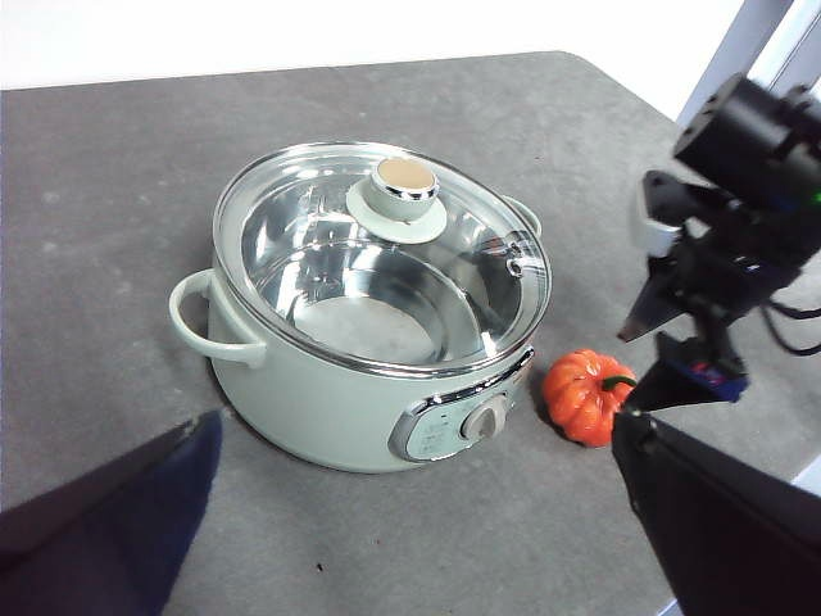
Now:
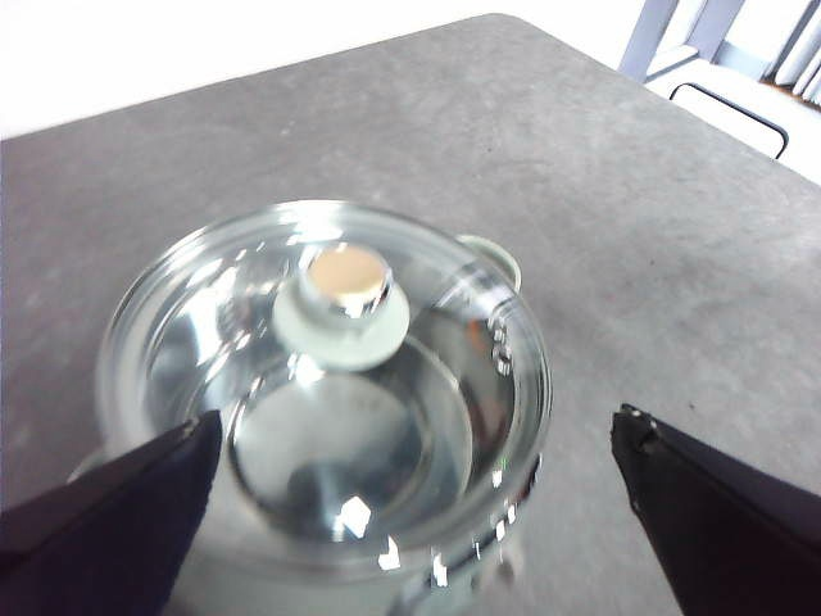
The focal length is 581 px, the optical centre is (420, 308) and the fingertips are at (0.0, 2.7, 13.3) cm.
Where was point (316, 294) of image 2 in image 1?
[382, 184]
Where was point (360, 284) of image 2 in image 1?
[413, 184]
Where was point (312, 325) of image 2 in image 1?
[374, 211]
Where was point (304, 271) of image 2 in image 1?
[377, 169]
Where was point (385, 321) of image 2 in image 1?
[426, 217]
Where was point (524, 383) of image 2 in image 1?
[528, 291]
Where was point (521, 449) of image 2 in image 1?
[516, 334]
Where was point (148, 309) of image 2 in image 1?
[258, 184]
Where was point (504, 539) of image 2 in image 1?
[491, 395]
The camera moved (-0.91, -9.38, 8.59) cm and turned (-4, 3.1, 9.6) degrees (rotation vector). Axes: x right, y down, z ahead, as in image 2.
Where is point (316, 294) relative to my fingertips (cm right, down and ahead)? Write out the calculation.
In image 1: (382, 184)
Lens distortion: small
With the camera's turn undone = (382, 184) rotated by (4, -3.1, -9.6) degrees = (325, 151)
Parallax in y = 151 − 294 = -143 px
Pixels from centre = 151 − 308 = -157 px
Depth = (focal length × move down − pixels from centre × move ahead) / parallax = (581 × (-9.38) − (-157) × 8.59) / (-143) = (-5449.78 − (-1348.63)) / (-143) = -4101.15 / (-143) = 28.7 cm
Right of the camera = (x − centre x) × depth / focal length = (316 − 420) × 28.7 / 581 = -5.1 cm
Down from the camera = (y − centre y) × depth / focal length = (294 − 308) × 28.7 / 581 = -0.7 cm
Offset = (right, down, depth) − fingertips = (-5.1, -0.7, 28.7) − (0.0, 2.7, 13.3) = (-5.1, -3.4, 15.4) cm
Between the fingers? no
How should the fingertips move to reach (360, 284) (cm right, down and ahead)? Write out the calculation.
In image 1: (413, 184)
Lens distortion: small
With the camera's turn undone = (413, 184) rotated by (4, -3.1, -9.6) degrees = (357, 146)
Parallax in y = 146 − 284 = -138 px
Pixels from centre = 146 − 308 = -162 px
Depth = (focal length × move down − pixels from centre × move ahead) / parallax = (581 × (-9.38) − (-162) × 8.59) / (-138) = (-5449.78 − (-1391.58)) / (-138) = -4058.2 / (-138) = 29.4 cm
Right of the camera = (x − centre x) × depth / focal length = (360 − 420) × 29.4 / 581 = -3.0 cm
Down from the camera = (y − centre y) × depth / focal length = (284 − 308) × 29.4 / 581 = -1.2 cm
Offset = (right, down, depth) − fingertips = (-3.0, -1.2, 29.4) − (0.0, 2.7, 13.3) = (-3.0, -3.9, 16.1) cm
Between the fingers? no
